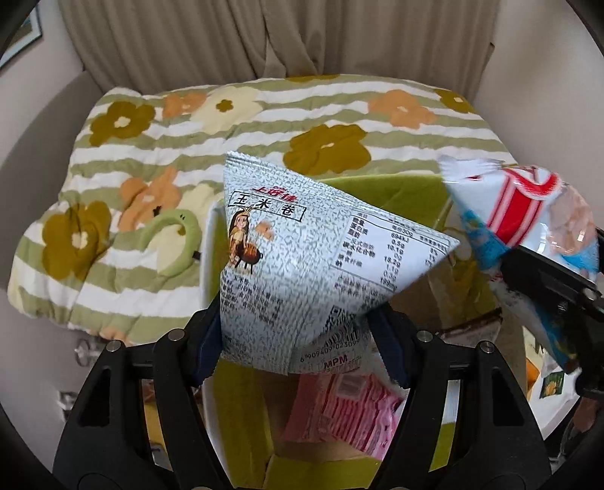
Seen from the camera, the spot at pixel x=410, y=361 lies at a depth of 6.1 centimeters.
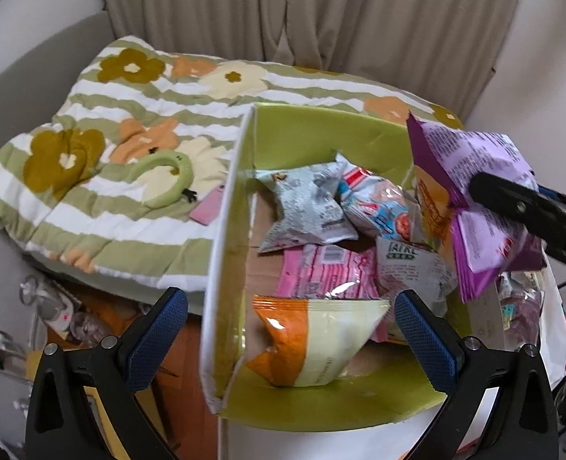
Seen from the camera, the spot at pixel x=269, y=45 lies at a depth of 98.4 centimeters.
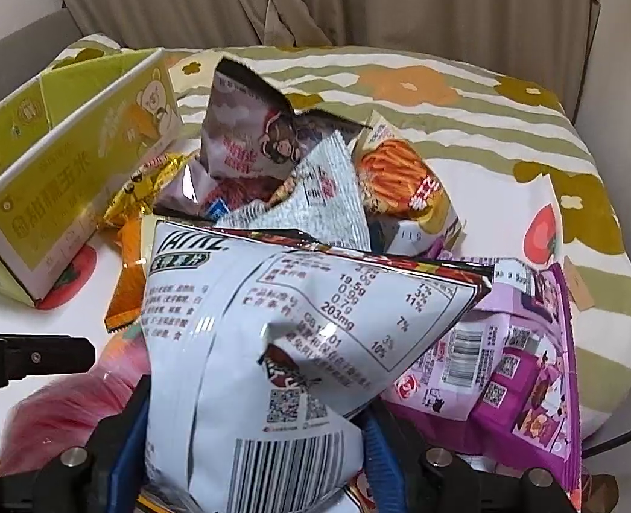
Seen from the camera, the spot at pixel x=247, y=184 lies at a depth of 21.6 centimeters.
